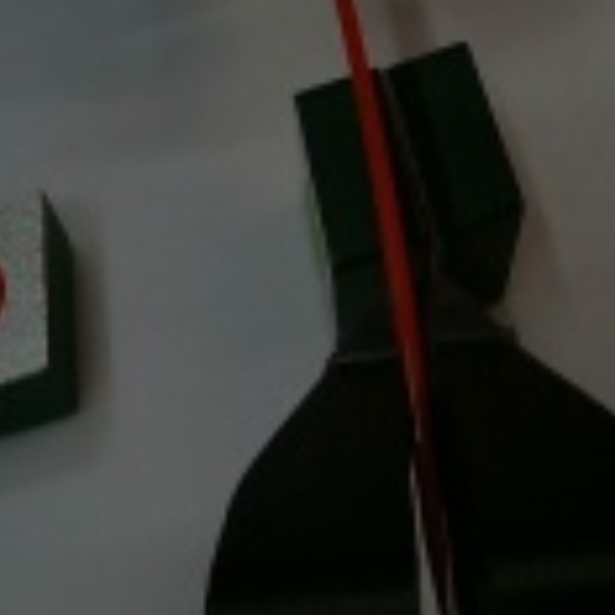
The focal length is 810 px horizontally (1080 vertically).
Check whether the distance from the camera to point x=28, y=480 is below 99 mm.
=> no
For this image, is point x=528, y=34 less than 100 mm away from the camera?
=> no
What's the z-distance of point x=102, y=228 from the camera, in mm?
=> It's 197 mm away.
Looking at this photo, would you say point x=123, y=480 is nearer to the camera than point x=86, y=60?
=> yes
